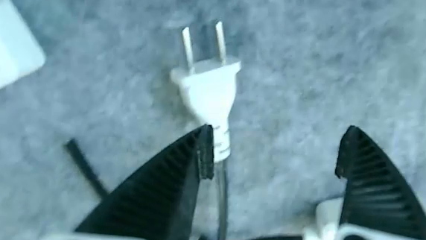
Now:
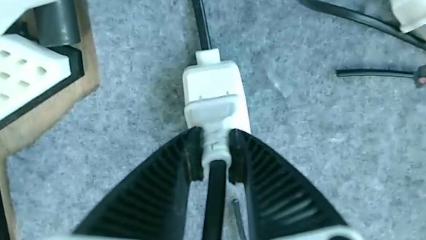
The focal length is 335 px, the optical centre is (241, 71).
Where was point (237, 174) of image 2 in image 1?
on the gripper
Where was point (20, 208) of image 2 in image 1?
out of view
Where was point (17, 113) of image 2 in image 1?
out of view
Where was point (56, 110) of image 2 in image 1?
out of view
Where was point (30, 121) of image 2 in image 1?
out of view
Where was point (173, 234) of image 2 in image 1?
on the gripper
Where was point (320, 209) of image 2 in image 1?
on the gripper
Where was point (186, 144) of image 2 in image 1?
on the gripper
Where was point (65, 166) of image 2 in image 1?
out of view
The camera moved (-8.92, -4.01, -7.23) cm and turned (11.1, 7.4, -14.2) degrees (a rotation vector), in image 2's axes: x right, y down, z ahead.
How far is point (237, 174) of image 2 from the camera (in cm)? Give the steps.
Match in image 1: it moves with the camera, so can't triangulate
Estimated depth: about 11.7 cm
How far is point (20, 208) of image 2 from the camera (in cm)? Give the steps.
Match in image 1: out of view, so can't triangulate
Estimated depth: about 18.3 cm
